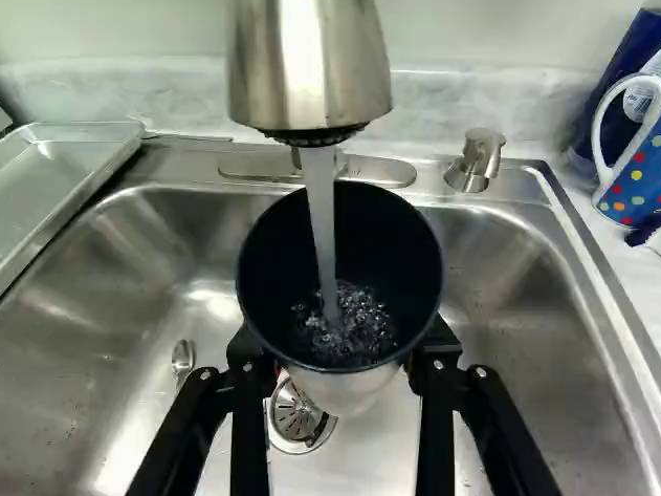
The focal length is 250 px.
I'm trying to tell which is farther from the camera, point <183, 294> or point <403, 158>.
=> point <183, 294>
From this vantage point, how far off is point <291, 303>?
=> roughly 16.4cm
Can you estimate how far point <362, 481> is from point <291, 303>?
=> roughly 30.2cm
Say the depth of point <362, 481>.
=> roughly 30.2cm
